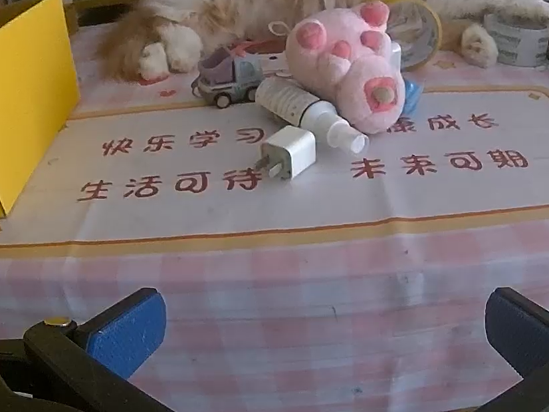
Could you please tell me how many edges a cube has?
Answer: Twelve edges
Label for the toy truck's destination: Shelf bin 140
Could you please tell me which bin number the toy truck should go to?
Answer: Bin 140
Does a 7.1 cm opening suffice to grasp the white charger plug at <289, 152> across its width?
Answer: yes
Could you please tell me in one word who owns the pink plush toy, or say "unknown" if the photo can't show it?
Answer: Unknown
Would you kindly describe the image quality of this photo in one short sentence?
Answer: The photo is a little soft and grainy, but the main objects are still recognisable.
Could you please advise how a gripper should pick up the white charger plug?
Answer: Grip its body, not the prongs.
